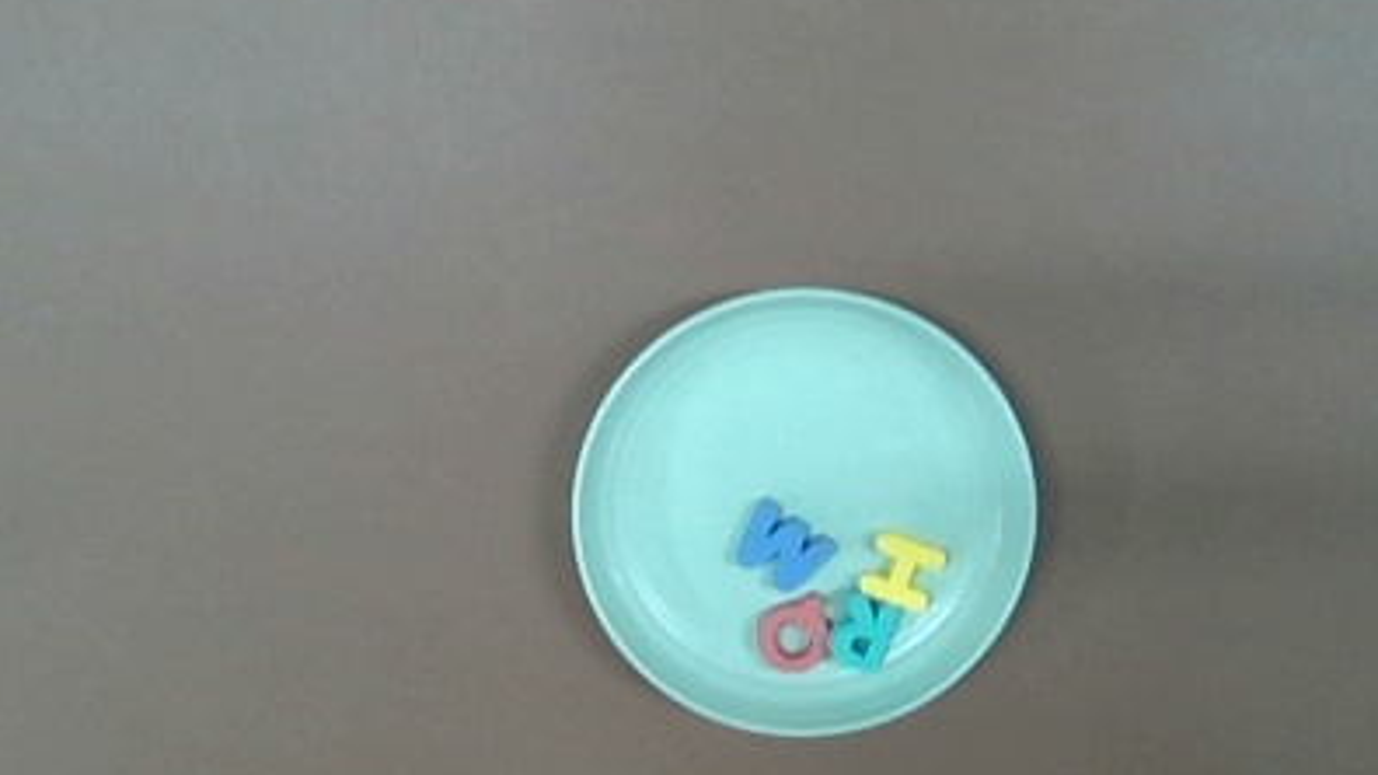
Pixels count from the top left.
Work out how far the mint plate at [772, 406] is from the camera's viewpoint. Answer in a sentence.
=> The depth of the mint plate at [772, 406] is 59.7 centimetres.
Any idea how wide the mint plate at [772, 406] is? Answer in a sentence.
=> The real width of the mint plate at [772, 406] is roughly 20.0 centimetres.
